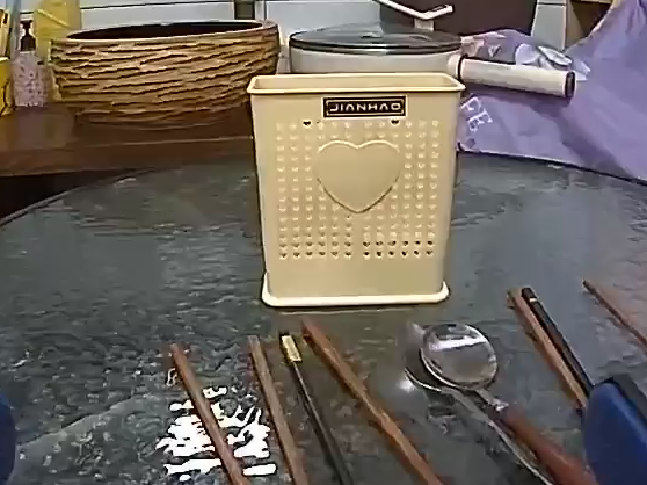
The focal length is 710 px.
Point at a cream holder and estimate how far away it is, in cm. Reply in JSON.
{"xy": [356, 189], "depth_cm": 48.3}
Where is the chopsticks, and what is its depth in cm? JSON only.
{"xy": [300, 478], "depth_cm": 32.0}
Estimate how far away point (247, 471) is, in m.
0.329
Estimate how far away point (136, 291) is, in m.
0.539
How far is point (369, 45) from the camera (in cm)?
106.1
